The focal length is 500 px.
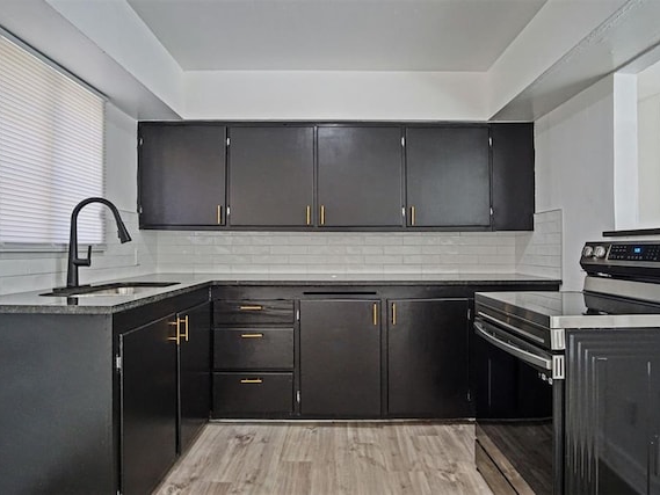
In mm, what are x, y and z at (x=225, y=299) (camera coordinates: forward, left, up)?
(3241, 676, -339)

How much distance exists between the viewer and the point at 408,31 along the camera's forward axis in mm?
2920

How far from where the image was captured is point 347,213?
353cm

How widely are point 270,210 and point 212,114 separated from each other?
31.9 inches

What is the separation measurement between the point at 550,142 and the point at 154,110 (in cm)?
265

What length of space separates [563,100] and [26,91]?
2.93 meters

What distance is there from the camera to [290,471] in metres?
2.55

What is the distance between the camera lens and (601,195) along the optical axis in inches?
105

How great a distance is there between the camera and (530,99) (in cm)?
303

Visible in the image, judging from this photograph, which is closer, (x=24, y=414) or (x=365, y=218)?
(x=24, y=414)

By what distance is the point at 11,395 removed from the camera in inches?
70.7

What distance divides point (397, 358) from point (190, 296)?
4.41ft

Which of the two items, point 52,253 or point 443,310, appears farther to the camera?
point 443,310

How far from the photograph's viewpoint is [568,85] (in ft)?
9.07

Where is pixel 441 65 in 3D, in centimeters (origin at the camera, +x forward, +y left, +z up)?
(346, -78, 127)

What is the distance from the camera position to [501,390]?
209 cm

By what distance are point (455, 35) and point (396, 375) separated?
2.12 m

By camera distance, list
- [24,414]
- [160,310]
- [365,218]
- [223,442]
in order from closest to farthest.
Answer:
[24,414]
[160,310]
[223,442]
[365,218]

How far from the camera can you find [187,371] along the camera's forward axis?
2715 mm

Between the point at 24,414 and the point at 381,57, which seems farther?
the point at 381,57

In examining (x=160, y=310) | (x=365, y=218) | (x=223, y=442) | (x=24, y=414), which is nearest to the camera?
(x=24, y=414)

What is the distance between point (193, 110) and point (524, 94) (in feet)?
7.34

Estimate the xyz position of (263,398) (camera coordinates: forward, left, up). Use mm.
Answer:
(3209, 424, -969)
